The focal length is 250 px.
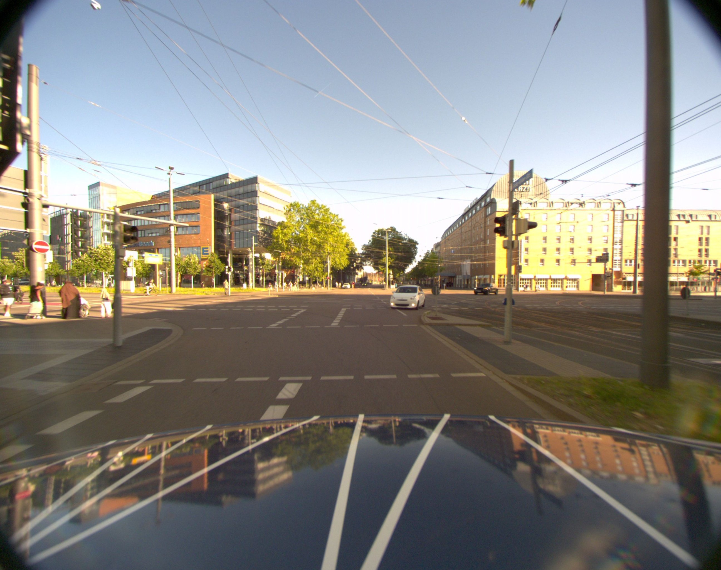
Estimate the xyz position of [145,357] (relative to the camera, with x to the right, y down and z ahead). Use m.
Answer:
(-5.30, 1.70, 6.19)

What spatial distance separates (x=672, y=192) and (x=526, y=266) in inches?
2712

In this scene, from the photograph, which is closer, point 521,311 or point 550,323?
point 550,323

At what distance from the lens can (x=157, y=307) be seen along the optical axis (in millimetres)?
17077

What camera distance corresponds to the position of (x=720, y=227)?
6216 cm

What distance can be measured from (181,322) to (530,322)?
15256 millimetres

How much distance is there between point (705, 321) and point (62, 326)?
25778mm

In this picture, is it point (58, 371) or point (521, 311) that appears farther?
point (521, 311)

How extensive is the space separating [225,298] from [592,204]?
3212 inches

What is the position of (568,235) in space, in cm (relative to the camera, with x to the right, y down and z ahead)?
(5034, -1275, 6162)

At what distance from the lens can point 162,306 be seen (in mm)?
17780

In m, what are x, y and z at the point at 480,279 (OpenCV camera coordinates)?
(33.96, -2.53, 72.38)

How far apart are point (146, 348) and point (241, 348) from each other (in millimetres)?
2639

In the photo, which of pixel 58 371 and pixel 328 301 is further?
pixel 328 301

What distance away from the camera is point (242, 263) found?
72051 mm

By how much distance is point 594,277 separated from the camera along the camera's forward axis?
67060 millimetres

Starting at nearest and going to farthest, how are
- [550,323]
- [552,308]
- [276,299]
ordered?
[550,323]
[552,308]
[276,299]

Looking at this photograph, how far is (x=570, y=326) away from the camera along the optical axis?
9602mm

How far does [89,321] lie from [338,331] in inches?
459

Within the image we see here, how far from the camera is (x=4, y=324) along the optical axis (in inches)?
405

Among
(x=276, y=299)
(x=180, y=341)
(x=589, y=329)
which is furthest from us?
(x=276, y=299)

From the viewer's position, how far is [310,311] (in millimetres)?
14714

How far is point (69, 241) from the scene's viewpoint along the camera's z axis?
7587cm
